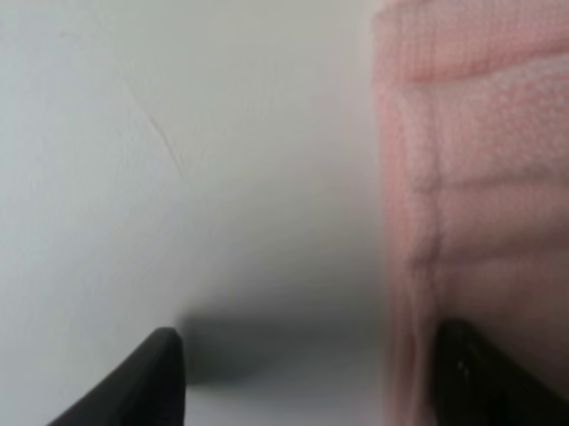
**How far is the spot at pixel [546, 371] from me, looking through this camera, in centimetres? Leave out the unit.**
11.9

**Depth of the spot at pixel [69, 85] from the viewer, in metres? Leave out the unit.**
0.098

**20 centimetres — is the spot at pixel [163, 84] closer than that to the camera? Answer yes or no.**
yes

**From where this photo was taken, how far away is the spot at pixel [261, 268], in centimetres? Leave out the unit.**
11.2

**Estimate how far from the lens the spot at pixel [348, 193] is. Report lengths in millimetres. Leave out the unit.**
107

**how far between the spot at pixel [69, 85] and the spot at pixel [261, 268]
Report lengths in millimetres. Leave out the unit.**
50

